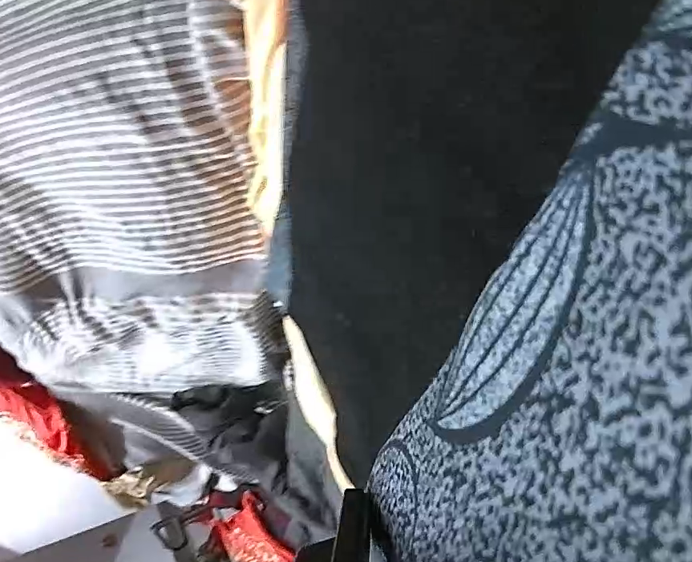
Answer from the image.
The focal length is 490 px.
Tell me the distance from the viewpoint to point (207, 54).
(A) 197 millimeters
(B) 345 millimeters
B
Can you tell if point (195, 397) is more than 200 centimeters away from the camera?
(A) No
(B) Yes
A
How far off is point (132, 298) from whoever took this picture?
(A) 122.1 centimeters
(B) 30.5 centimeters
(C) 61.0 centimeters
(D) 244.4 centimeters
C
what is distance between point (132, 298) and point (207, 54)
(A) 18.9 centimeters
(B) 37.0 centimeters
B
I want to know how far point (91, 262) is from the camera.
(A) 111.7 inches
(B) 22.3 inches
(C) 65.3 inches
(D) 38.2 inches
B
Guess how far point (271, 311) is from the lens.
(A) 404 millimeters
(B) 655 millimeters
B
